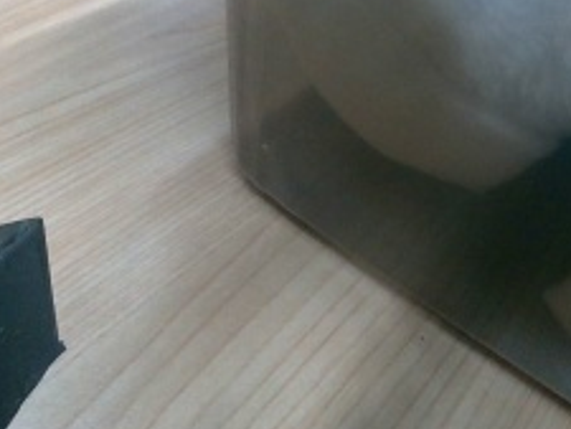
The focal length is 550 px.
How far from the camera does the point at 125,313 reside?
0.148m

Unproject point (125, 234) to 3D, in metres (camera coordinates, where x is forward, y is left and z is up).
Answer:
(0.164, 0.048, -0.006)

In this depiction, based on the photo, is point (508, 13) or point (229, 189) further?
point (229, 189)

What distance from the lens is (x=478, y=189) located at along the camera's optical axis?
0.112 metres

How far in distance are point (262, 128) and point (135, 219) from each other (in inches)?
1.89

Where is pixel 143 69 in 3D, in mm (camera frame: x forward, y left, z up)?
(213, 55, 56)

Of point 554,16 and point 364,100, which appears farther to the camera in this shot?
point 364,100

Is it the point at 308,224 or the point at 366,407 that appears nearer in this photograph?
the point at 366,407

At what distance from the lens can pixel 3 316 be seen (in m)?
0.073

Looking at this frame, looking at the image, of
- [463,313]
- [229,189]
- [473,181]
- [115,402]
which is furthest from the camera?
[229,189]

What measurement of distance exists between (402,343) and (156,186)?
90mm

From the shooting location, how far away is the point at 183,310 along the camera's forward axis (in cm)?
15.1

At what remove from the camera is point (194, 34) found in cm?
23.3

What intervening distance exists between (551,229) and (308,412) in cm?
7.3

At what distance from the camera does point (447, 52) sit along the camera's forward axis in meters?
0.096

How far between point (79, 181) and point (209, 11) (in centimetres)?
11.2

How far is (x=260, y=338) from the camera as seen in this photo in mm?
149

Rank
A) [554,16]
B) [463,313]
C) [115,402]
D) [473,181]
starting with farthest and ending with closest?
[463,313], [115,402], [473,181], [554,16]

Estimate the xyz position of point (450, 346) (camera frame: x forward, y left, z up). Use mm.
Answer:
(156, -46, -37)

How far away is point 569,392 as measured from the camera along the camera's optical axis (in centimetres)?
14.5

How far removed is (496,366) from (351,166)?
0.070m

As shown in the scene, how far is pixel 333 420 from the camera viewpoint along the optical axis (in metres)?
0.138

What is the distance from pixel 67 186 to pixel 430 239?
0.111 m
